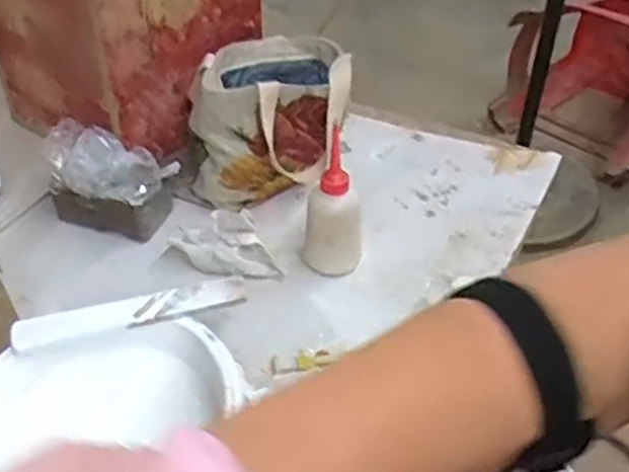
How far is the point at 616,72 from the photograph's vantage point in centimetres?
219.7

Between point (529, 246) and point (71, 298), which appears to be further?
point (529, 246)

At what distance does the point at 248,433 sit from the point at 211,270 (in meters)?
0.556

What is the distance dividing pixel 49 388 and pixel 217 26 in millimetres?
488

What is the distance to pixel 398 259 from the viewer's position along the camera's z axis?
83.6 cm

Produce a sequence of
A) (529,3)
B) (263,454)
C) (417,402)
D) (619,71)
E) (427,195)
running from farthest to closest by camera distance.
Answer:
(529,3), (619,71), (427,195), (417,402), (263,454)

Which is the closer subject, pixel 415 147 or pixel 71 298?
pixel 71 298

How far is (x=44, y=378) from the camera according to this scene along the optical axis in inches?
24.79

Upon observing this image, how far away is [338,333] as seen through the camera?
0.750 metres

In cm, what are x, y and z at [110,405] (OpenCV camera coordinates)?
(-17.8, 14.8, 64.9)

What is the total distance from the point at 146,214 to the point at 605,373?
63.1cm

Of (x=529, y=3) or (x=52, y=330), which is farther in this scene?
(x=529, y=3)

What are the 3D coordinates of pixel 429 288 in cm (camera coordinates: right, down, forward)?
(12.2, 5.5, 79.2)

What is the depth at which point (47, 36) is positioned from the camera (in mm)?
844

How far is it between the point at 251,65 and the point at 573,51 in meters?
1.490

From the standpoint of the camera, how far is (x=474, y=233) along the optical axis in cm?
85.3

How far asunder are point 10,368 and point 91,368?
0.216 feet

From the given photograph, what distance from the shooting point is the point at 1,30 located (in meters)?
0.905

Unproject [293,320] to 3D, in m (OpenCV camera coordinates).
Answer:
(-0.022, 0.086, 0.761)

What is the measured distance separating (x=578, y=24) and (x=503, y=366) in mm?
1902

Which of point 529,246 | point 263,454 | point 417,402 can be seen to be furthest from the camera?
point 529,246

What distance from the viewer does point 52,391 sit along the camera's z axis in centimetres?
63.0

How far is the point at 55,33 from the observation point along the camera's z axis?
0.828 metres
